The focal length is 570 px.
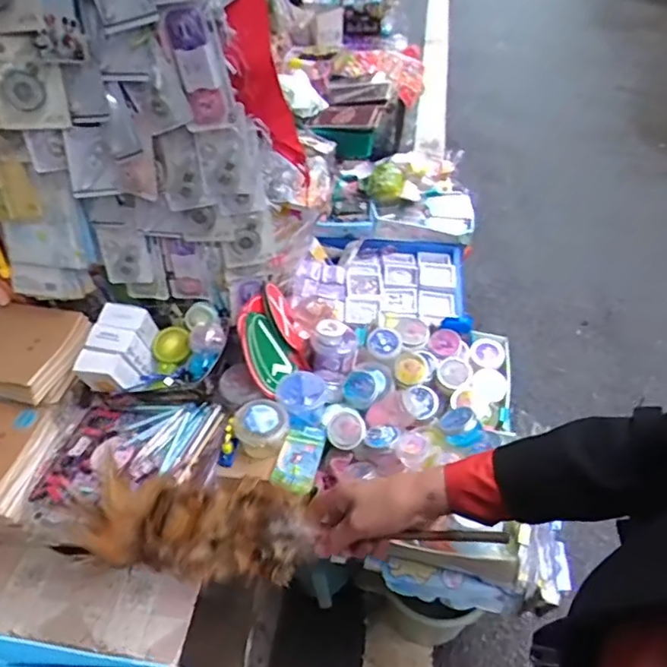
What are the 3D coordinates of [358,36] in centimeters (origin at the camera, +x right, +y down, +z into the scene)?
(9.7, -116.3, 223.7)

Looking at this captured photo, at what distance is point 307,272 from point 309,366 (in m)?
0.304

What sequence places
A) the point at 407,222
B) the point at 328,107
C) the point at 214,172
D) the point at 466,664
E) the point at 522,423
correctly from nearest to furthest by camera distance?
the point at 214,172 → the point at 522,423 → the point at 466,664 → the point at 407,222 → the point at 328,107

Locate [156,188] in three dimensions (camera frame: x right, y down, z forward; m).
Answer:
(-0.296, -0.243, 0.952)

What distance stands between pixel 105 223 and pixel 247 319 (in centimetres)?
30.8

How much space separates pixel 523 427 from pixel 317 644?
2.230 feet

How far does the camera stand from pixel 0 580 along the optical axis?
1.240 meters

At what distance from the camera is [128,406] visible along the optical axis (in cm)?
114.0

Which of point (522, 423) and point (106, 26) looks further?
point (522, 423)

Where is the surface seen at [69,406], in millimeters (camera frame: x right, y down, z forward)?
(-537, 148, 1162)

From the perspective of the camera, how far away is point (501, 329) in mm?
2039

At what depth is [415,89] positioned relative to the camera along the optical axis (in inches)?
85.53

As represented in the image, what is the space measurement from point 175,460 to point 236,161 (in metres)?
0.534

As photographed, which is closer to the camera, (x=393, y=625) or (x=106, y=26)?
(x=106, y=26)

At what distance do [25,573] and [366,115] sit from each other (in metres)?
1.558

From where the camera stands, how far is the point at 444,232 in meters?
1.597

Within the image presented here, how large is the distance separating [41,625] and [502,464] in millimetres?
1149

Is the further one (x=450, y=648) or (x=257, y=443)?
(x=450, y=648)

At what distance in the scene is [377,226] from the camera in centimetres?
158.9

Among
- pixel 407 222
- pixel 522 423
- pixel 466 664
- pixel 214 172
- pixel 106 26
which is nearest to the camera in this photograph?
pixel 106 26

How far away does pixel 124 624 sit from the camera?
46.71 inches

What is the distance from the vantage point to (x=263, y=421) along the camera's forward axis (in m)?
1.017

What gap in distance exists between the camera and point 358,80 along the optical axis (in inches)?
76.09
